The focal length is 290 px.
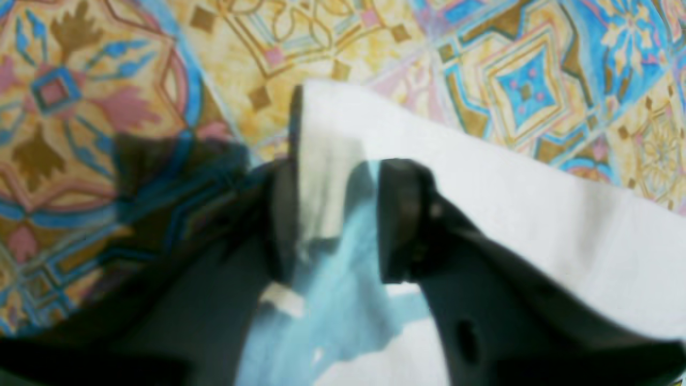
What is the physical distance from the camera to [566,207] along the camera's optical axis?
151mm

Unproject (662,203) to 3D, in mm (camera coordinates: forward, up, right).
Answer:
(173, -5, 190)

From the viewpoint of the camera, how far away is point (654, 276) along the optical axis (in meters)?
0.177

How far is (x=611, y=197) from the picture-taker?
6.15 inches

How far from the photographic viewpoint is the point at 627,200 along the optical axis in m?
0.161

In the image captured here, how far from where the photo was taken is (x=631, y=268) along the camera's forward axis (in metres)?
0.169

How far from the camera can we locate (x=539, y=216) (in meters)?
0.146

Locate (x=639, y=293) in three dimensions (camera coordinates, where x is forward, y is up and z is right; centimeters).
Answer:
(17.5, -6.0, 17.8)

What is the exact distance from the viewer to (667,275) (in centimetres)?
18.2

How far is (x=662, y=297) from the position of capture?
18.3 centimetres

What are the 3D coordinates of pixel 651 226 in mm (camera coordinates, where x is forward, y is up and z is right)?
(171, -18, 181)

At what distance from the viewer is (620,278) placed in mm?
168
